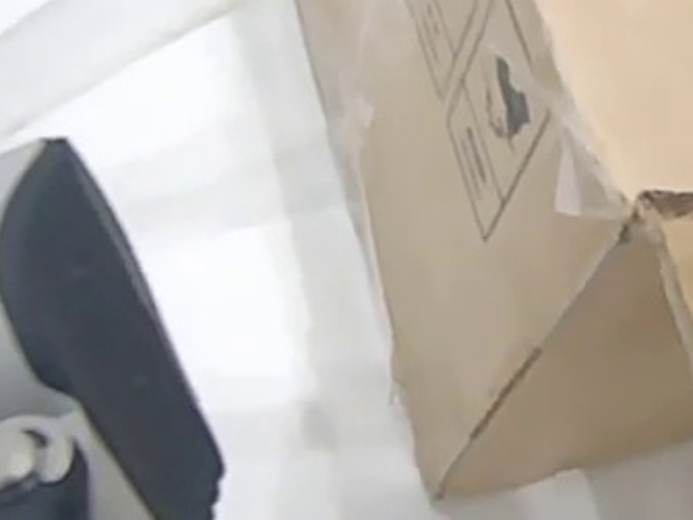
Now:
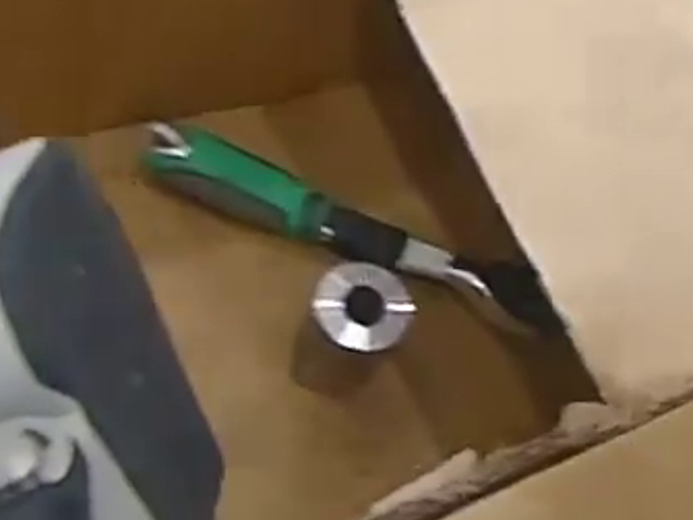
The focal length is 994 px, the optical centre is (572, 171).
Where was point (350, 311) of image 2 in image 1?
out of view
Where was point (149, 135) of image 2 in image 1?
out of view
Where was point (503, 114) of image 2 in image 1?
out of view
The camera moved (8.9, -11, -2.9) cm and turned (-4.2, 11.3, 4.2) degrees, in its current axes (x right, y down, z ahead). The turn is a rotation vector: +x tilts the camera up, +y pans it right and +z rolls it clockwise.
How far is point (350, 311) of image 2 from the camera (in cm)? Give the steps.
Match in image 1: out of view, so can't triangulate
Depth by eye ≈ 39.2 cm
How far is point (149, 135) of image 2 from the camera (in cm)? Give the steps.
Match in image 1: out of view, so can't triangulate
Depth by eye ≈ 43.1 cm
